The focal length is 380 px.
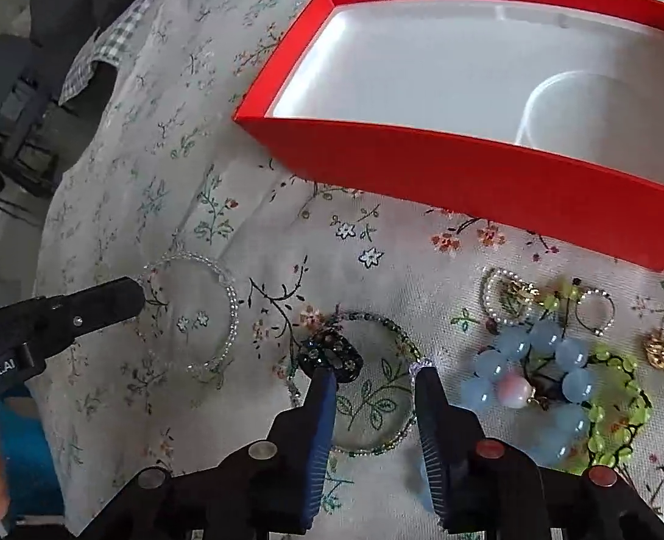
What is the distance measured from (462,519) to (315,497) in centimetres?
3.2

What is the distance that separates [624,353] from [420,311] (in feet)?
0.260

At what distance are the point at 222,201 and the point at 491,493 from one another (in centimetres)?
19.9

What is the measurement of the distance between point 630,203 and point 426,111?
0.266 ft

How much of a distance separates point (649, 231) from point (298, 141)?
133mm

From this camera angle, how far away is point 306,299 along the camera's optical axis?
0.166 metres

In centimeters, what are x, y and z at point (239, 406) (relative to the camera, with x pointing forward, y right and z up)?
(16.8, -4.5, -6.4)

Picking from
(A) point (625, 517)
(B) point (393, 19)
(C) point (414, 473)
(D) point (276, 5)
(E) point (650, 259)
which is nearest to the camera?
(A) point (625, 517)

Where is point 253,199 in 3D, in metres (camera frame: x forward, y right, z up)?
(0.204, -0.044, 0.039)

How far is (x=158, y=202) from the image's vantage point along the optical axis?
25.0 cm

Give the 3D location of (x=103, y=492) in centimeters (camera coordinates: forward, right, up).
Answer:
(19.6, -16.9, -15.2)

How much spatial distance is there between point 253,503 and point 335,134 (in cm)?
11.5

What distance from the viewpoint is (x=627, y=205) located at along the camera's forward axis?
0.079m

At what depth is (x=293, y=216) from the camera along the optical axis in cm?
18.6

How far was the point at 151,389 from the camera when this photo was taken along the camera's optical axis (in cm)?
20.2

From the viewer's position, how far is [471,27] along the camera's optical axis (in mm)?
128

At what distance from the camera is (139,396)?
205 mm

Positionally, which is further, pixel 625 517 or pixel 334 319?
pixel 334 319

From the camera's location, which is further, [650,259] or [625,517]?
[650,259]

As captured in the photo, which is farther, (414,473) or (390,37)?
(390,37)

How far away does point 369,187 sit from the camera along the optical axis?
0.166 meters

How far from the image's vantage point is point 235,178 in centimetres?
21.3

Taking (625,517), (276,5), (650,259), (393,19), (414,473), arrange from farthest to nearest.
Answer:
(276,5) > (393,19) > (414,473) > (650,259) > (625,517)
